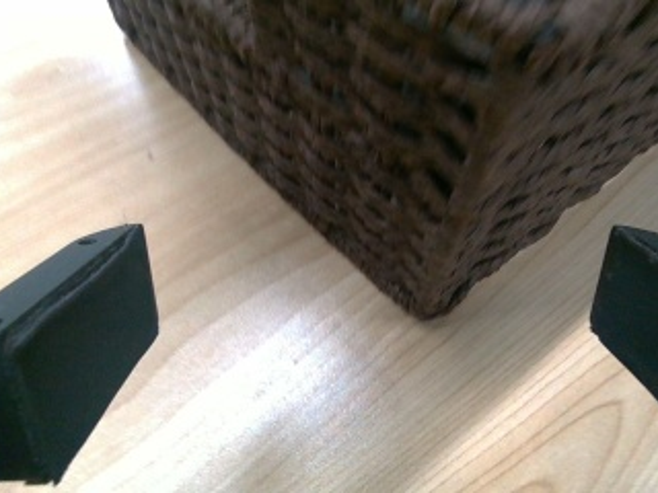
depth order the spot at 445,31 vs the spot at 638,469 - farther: the spot at 638,469
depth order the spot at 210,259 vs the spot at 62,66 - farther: the spot at 62,66
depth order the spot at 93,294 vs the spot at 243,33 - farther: the spot at 243,33
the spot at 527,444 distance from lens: 15 centimetres
